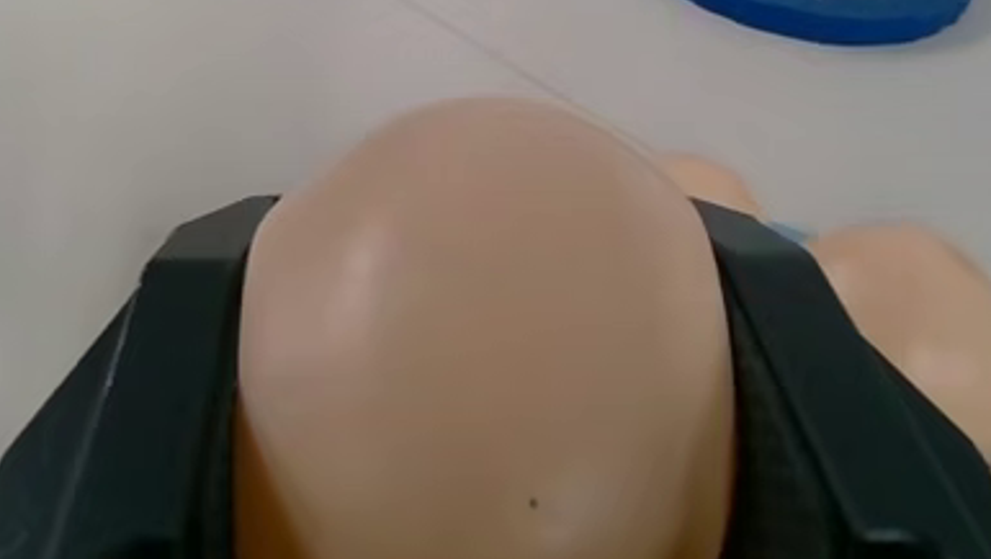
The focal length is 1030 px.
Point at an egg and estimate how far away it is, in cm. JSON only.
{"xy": [485, 413], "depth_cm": 6.3}
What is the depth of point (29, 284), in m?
0.22
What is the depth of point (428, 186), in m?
0.07
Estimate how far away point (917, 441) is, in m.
0.06
